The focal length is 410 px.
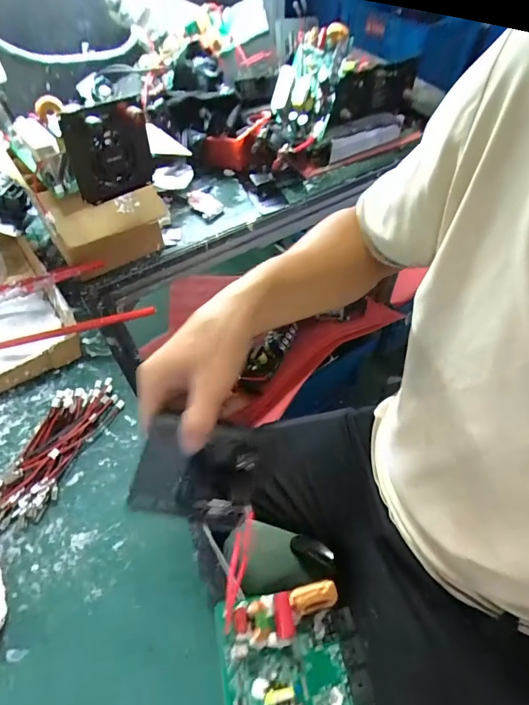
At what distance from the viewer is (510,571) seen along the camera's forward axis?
0.336m

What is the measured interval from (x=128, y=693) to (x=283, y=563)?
9.96 inches

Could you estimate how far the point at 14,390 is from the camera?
0.486m

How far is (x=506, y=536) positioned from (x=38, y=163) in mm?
641

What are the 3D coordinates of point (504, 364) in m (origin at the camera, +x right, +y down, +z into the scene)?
(0.170, 0.008, 0.287)

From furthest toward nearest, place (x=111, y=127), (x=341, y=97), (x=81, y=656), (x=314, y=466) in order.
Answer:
(x=341, y=97) > (x=314, y=466) > (x=111, y=127) > (x=81, y=656)

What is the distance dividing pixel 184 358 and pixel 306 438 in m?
0.377

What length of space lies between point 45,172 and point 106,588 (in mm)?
470

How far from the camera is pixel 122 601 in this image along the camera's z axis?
35.8 cm

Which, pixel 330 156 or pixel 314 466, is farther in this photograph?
pixel 330 156

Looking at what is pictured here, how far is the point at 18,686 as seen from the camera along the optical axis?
0.316m

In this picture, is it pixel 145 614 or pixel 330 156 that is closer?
pixel 145 614

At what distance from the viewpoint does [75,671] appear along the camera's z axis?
0.324 meters

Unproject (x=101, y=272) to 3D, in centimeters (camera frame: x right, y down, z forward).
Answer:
(-24.0, -11.8, 59.8)

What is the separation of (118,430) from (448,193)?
39.1 centimetres

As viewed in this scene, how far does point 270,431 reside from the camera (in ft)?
2.107

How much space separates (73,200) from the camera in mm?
495

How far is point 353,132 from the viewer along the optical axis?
28.41 inches

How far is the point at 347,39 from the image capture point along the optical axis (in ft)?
2.196

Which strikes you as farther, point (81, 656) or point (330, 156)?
point (330, 156)

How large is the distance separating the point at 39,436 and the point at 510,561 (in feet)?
1.489

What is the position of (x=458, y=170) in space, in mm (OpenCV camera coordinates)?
(133, -125, 278)

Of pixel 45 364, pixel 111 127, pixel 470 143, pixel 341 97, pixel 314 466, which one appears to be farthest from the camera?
pixel 341 97
